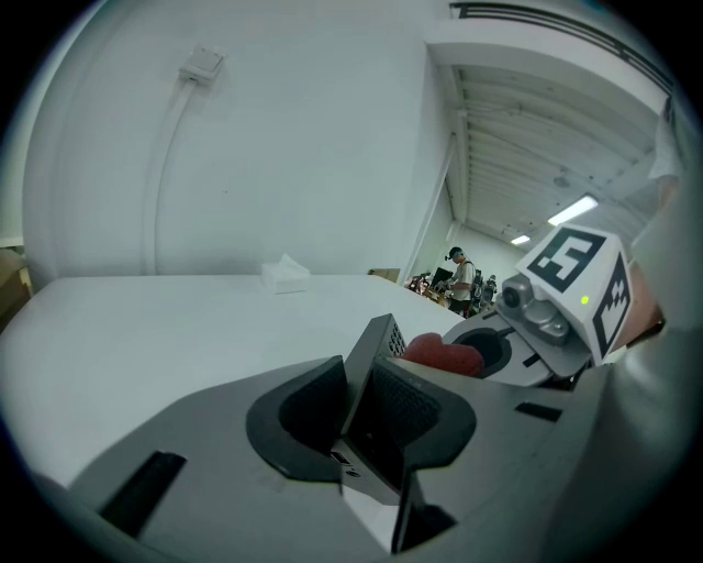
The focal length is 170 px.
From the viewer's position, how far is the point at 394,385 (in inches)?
3.31

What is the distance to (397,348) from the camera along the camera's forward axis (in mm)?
174

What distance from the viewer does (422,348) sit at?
11.3cm

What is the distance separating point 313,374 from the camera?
82 millimetres

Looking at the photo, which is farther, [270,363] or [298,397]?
[270,363]

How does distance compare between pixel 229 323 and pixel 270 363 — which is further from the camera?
pixel 229 323

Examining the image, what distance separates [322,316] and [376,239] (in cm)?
82.1

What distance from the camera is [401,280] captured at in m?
1.87

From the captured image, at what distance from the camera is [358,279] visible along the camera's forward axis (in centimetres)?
69.0

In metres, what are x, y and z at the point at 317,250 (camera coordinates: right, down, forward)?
(-0.168, -0.128, 0.711)

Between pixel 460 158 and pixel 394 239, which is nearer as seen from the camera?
pixel 394 239

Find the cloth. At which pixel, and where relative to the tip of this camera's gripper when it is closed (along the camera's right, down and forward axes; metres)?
[443, 354], offset (0.054, 0.000, -0.006)

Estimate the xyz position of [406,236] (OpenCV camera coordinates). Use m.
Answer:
(0.478, -0.398, 1.498)

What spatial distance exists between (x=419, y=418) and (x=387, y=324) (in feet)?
0.37

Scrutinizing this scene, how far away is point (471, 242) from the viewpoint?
4271 millimetres

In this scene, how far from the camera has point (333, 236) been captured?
2.466ft

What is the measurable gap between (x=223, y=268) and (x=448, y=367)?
0.57m

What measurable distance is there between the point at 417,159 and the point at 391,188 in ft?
1.45
